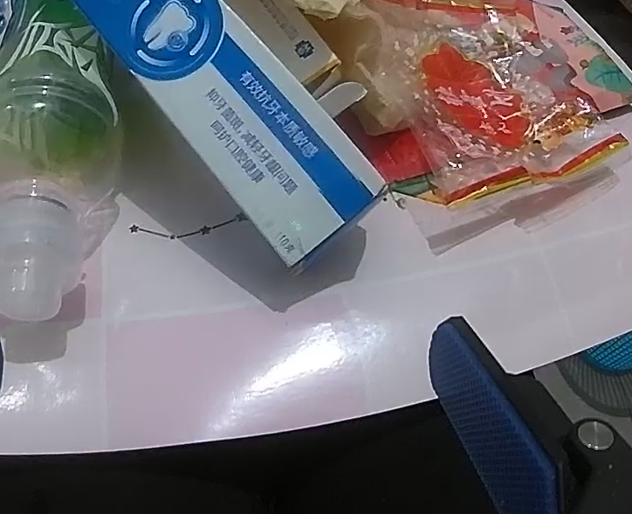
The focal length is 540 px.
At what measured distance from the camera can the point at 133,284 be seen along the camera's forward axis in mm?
213

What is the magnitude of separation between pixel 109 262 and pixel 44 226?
4.7 cm

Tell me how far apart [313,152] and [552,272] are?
0.129 meters

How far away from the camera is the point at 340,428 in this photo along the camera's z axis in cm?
20.4

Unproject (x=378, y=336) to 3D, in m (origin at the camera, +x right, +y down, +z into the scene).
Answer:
(0.025, 0.032, 0.211)

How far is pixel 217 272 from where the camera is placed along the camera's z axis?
0.220m

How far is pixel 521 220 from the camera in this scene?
0.249 m

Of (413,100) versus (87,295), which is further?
(413,100)

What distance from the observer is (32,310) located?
0.544ft

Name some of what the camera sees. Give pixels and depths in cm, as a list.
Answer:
- blue toothpaste box (207, 69): 19.1 cm
- pink table (216, 375): 19.6 cm
- green plastic bottle (41, 113): 18.0 cm

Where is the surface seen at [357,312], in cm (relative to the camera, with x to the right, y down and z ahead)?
(1.7, 2.2, 21.6)

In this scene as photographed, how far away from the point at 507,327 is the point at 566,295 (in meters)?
0.037

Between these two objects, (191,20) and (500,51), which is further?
(500,51)

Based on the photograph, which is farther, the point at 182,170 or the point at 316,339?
the point at 182,170

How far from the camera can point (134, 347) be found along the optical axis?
7.79 inches

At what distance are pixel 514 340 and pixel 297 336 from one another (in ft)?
0.301

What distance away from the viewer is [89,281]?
0.689 feet

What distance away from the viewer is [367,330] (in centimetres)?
21.2
